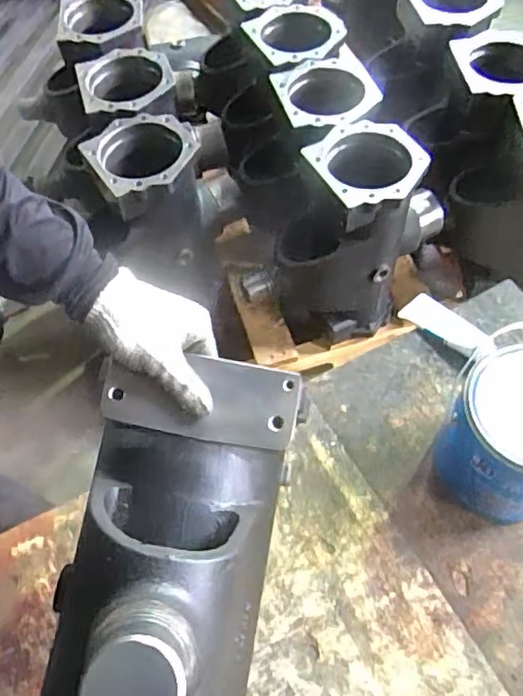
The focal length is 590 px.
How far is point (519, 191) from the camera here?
1.04 metres

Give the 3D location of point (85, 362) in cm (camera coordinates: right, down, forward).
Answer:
(-42.7, 3.7, 142.8)

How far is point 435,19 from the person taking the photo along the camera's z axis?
117.5 cm

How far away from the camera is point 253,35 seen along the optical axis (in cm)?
122.2

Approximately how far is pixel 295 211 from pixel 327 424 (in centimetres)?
48.3

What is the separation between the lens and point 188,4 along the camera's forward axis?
2.13m

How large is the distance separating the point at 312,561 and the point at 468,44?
39.01 inches

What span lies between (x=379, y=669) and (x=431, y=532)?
6.55 inches

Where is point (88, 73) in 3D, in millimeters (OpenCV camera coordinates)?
(-332, -527, 1142)

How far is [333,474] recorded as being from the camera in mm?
751

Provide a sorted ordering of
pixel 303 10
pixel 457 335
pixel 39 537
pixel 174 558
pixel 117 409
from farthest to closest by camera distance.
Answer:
1. pixel 303 10
2. pixel 457 335
3. pixel 39 537
4. pixel 117 409
5. pixel 174 558

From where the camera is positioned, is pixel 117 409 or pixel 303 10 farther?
pixel 303 10

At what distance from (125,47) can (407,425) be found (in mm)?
954

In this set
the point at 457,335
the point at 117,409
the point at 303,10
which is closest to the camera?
the point at 117,409

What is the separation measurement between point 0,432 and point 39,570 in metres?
0.73

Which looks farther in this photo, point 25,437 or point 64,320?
point 64,320

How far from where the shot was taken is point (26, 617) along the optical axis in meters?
0.68

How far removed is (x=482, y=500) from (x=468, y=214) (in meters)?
0.63

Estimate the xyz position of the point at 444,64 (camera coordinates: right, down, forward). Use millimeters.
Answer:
(362, -561, 1180)

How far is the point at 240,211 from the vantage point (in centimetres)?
121.7

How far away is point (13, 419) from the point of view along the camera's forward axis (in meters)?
1.36

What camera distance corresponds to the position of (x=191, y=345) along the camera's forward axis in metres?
0.48

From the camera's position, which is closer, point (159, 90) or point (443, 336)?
point (443, 336)
